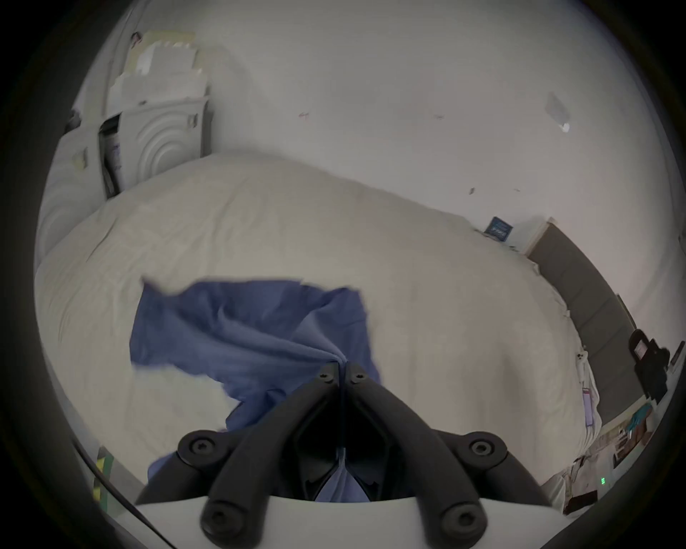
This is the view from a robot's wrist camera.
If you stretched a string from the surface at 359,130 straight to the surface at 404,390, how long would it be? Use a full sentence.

In the real scene, the surface at 359,130 and the surface at 404,390 are separated by 1055 mm, point to point.

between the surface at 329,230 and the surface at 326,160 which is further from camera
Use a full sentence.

Between the surface at 329,230 and the surface at 326,160, the greater distance from the camera belongs to the surface at 326,160.

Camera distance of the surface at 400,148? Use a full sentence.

The depth of the surface at 400,148 is 859 mm.

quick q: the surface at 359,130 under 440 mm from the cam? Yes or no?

No

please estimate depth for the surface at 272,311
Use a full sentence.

The surface at 272,311 appears at a camera distance of 291 mm.

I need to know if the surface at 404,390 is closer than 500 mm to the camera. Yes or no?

Yes

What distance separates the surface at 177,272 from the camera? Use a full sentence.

From where the picture was taken, the surface at 177,272 is about 292 mm away.

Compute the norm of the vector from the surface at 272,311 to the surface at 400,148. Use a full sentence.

The surface at 272,311 and the surface at 400,148 sit about 971 mm from each other.

